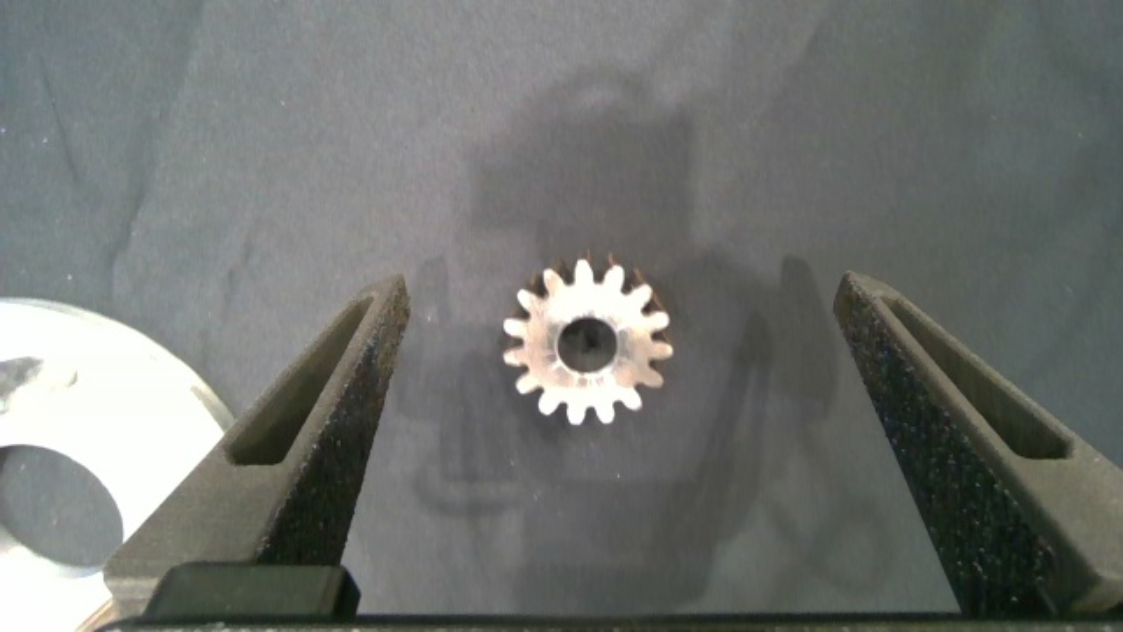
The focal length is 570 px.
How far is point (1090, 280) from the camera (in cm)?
15.9
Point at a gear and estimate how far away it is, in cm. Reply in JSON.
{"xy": [586, 316], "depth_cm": 15.7}
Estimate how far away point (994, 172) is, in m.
0.15
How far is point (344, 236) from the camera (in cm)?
16.3
